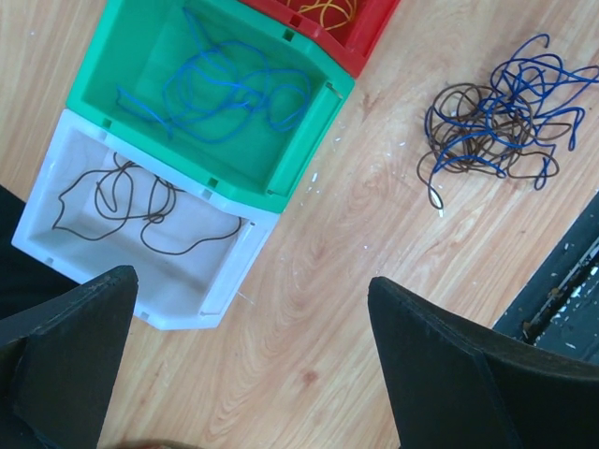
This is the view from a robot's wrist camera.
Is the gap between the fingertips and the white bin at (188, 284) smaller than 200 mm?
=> Nope.
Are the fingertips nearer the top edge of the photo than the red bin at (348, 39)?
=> Nope.
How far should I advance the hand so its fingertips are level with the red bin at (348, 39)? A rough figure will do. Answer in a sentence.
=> Counting only the direction the gripper points, the red bin at (348, 39) is ahead of the jaw tips by 213 mm.
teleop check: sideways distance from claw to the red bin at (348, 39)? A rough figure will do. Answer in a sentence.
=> Relative to the jaws, the side-to-side position of the red bin at (348, 39) is 67 mm right.
